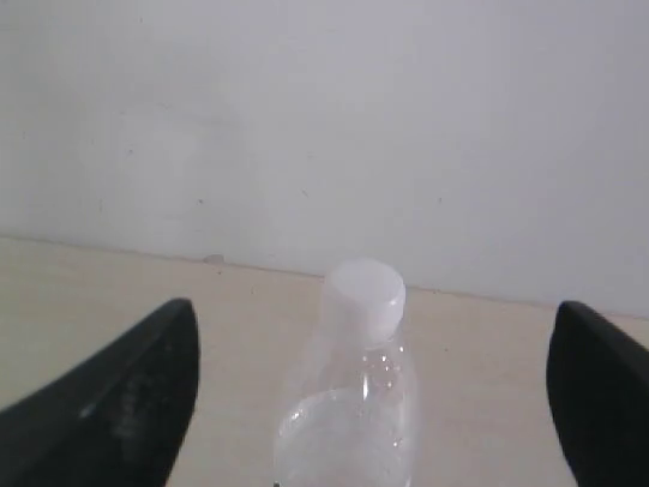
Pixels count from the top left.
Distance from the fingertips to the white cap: 107 mm.
